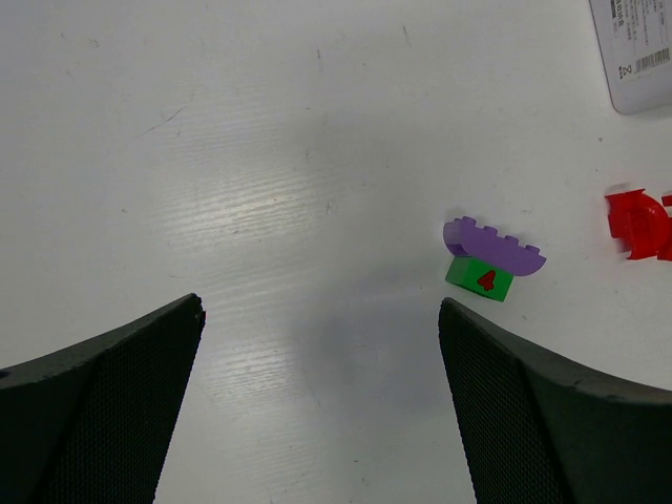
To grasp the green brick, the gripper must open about 2.0 cm.
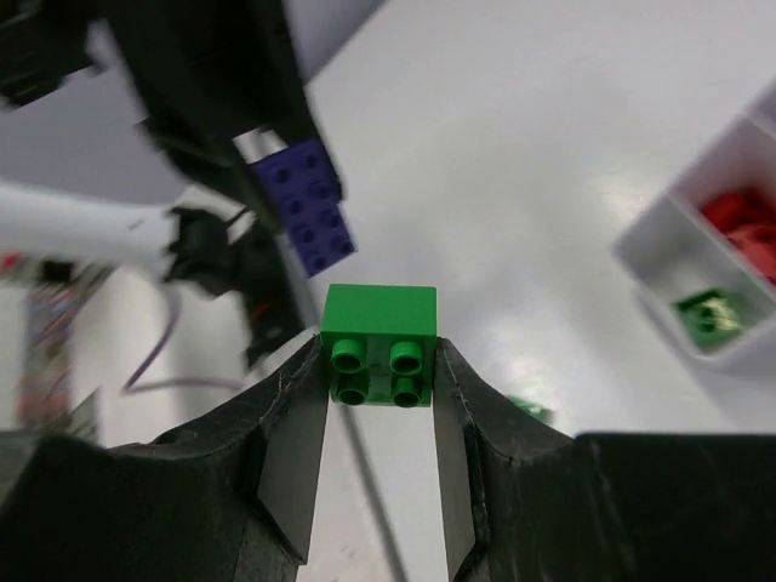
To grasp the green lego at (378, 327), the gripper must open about 3.1 cm.
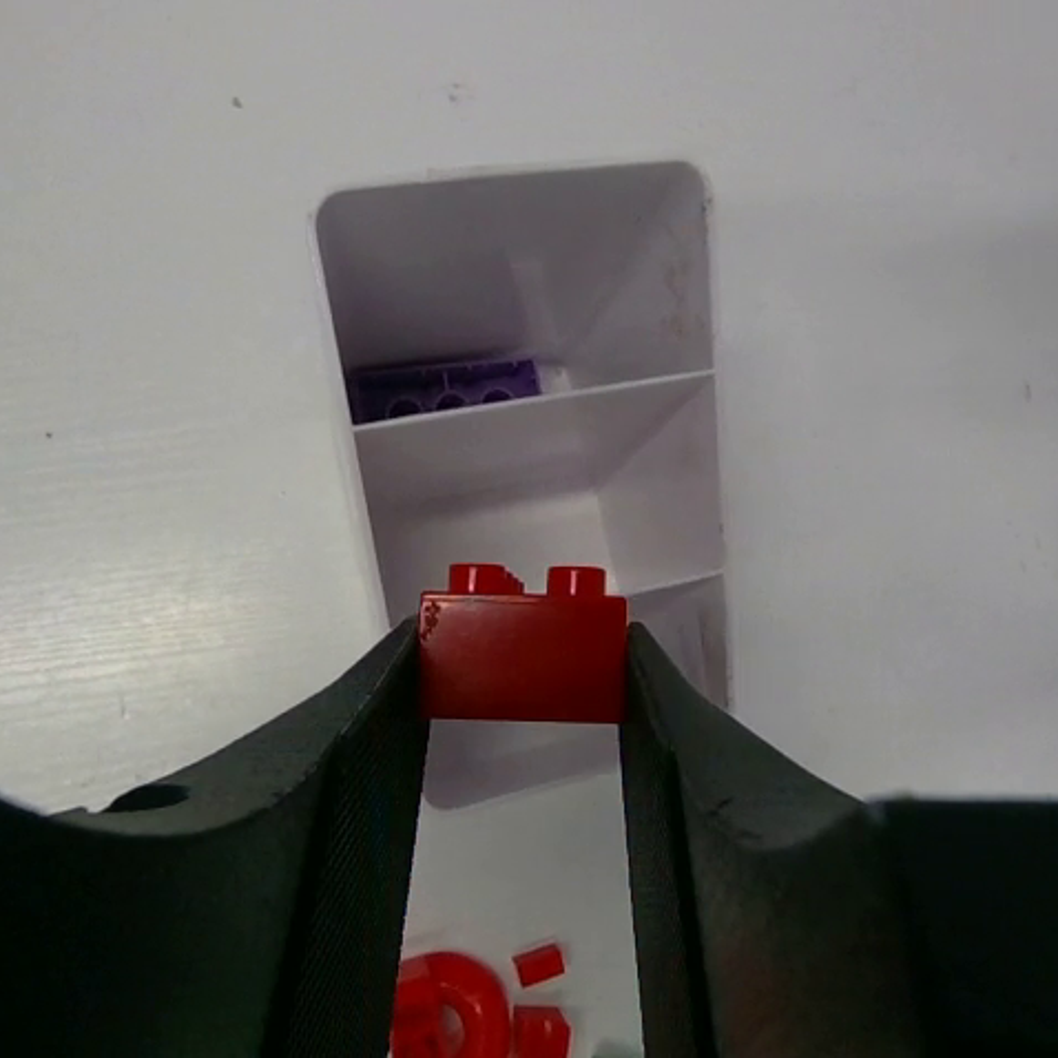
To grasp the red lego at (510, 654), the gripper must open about 1.9 cm.
